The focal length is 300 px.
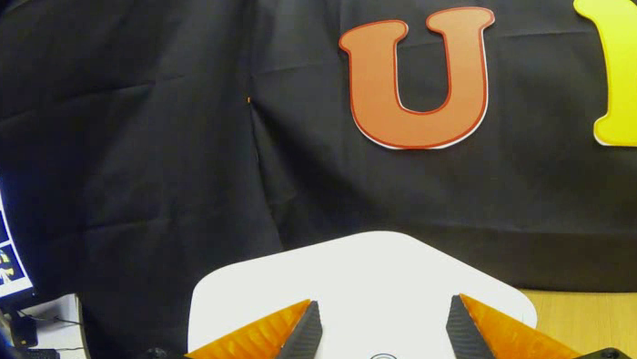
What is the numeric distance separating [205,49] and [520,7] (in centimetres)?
70.8

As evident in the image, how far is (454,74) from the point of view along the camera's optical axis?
0.41m

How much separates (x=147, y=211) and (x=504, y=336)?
73.3 centimetres

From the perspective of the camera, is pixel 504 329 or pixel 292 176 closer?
pixel 504 329

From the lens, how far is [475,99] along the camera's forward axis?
0.40 metres

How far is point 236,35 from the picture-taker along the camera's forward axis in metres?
0.69

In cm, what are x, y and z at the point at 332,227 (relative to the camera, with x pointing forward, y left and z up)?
(64.9, -3.0, -12.2)

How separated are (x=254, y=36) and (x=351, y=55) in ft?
1.17

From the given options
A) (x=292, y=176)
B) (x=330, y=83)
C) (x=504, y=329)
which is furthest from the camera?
(x=292, y=176)

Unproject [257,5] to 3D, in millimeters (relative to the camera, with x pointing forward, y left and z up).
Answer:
(704, 216, 566)

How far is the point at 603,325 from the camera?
0.23 metres

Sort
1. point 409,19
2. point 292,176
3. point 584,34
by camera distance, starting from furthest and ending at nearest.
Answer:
1. point 292,176
2. point 409,19
3. point 584,34

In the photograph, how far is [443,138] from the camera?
441 mm

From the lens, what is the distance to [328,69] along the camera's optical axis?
57.7 centimetres

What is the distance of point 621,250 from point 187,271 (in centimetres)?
92.9

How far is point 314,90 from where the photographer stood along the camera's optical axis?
603 millimetres

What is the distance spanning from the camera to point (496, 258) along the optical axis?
42.1 cm

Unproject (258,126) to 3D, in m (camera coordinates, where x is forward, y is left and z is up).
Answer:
(0.722, 0.156, 0.151)

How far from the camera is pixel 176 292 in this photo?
2.124ft

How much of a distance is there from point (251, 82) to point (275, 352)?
2.471ft

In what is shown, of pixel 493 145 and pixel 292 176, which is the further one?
pixel 292 176

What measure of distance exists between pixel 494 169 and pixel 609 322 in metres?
0.38

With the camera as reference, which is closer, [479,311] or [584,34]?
[479,311]
